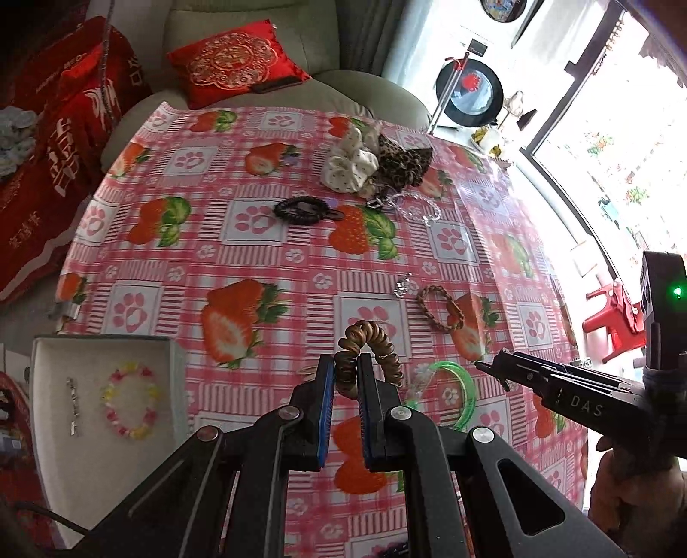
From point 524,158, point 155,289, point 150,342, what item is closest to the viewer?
point 150,342

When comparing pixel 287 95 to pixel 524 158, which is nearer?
pixel 287 95

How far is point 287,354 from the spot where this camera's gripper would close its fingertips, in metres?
0.11

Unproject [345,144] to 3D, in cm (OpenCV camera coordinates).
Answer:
(-0.1, -20.9, 33.1)

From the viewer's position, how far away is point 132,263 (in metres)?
0.23

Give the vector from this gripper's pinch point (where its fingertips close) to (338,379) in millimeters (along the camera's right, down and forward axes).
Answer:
(-3, 5, -13)

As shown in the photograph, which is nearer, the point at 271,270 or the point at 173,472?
the point at 173,472

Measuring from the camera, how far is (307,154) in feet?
1.17

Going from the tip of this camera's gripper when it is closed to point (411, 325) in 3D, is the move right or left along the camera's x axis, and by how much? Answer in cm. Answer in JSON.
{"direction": "right", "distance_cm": 6.8}

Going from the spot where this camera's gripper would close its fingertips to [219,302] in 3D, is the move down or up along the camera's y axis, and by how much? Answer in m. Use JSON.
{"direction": "up", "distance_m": 0.026}

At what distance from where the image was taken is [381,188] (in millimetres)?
345

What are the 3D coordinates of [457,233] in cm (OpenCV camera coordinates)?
(15.7, -8.5, 34.7)

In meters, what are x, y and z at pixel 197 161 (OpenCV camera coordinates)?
(-0.222, -0.196, 0.314)

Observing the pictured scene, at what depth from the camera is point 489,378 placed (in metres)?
0.26

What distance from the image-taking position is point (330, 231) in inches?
11.83

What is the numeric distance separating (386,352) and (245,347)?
0.14 m

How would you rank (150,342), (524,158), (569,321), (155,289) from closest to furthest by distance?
(150,342), (155,289), (569,321), (524,158)

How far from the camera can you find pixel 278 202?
303 mm

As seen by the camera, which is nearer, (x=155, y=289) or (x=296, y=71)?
(x=155, y=289)

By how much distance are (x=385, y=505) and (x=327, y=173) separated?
37.7cm

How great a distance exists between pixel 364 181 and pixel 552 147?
2393mm

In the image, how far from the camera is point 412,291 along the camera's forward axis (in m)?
0.29

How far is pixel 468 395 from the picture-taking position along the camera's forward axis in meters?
0.24

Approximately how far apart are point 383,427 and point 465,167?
0.53m

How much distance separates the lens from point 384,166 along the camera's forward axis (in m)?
0.34

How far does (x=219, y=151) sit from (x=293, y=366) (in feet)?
1.10

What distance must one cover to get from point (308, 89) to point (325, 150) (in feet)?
1.66
